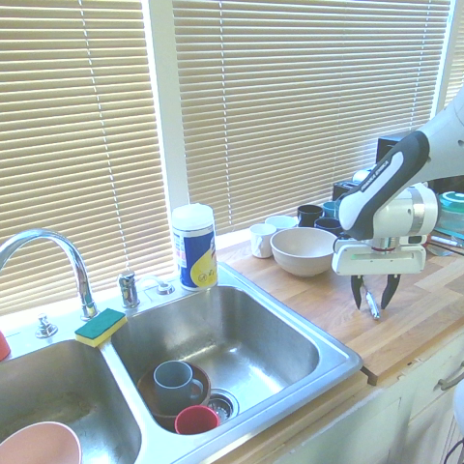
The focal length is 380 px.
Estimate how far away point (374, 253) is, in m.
0.837
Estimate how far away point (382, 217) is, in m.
0.672
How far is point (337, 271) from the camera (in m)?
0.851
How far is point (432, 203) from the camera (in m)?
0.677
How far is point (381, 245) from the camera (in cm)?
80.0
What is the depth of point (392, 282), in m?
0.868
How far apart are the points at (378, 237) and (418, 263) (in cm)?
21.1
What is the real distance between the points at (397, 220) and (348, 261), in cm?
18.8
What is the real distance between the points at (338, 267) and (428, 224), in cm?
21.6
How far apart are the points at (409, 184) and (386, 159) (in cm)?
5.2
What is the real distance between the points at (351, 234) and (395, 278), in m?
0.248
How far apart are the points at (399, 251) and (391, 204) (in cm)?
20.4
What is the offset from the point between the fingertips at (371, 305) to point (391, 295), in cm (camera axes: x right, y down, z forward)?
3.5, -2.9, -2.4
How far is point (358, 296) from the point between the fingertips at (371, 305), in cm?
5.3
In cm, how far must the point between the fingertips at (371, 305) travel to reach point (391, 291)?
6.0
